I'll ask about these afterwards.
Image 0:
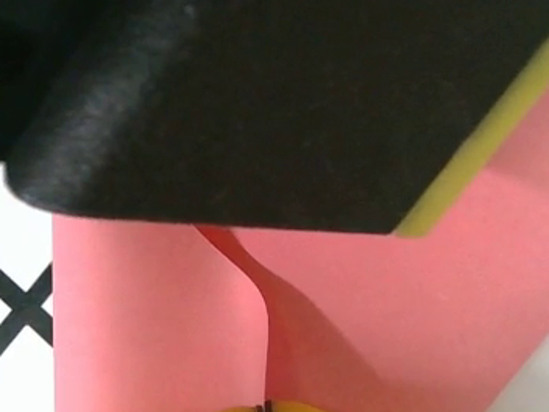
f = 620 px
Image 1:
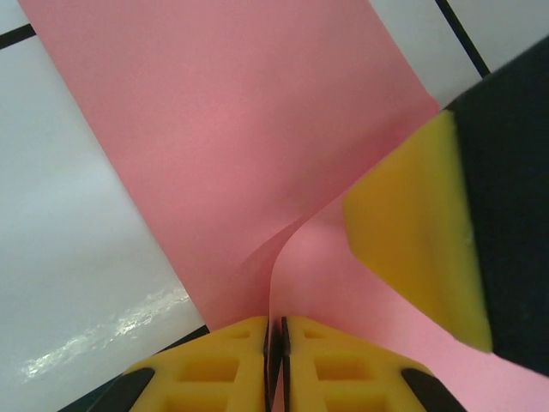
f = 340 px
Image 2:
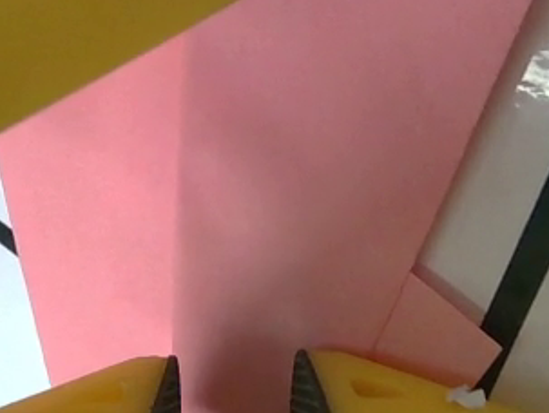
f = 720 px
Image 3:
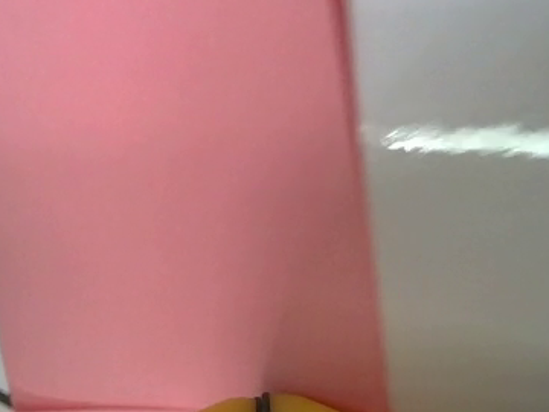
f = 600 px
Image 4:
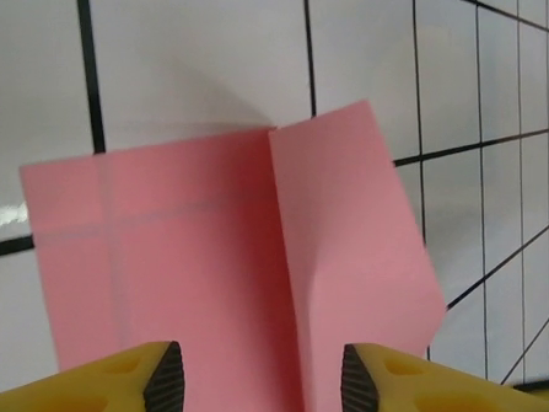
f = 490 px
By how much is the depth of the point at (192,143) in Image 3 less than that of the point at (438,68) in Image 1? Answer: 22 mm
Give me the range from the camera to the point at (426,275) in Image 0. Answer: 104 mm
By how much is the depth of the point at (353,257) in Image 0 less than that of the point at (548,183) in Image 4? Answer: 405 mm
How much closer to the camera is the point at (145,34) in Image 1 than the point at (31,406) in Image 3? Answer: 39 mm
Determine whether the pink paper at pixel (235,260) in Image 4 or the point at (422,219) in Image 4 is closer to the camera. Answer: the pink paper at pixel (235,260) in Image 4
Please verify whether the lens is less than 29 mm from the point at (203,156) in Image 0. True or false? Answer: false
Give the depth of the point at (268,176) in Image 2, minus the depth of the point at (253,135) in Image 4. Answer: -81 mm
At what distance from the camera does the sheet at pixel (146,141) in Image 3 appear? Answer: 93 mm
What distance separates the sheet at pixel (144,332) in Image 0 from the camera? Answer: 105 mm
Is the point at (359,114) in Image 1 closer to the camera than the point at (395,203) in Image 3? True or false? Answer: false
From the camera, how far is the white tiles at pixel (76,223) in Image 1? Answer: 93 mm
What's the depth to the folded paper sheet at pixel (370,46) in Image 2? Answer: 87 mm
